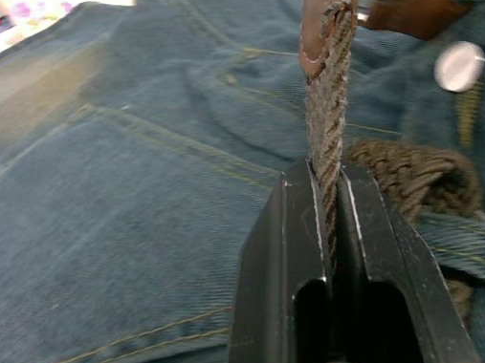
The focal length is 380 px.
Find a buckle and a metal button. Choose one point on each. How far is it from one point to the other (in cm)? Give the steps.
Buckle: at (414, 5), depth ≈ 15.0 cm
Metal button: at (458, 67), depth ≈ 14.1 cm
Offset in the image plane ≈ 3.0 cm
Depth offset = 15.0 - 14.1 = 0.9 cm
Distance = √(offset in the image plane² + depth offset²) = √(3.0² + 0.9²) = 3.1 cm
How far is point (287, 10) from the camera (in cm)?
25.8
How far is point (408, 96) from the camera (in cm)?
15.3
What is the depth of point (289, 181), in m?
0.07
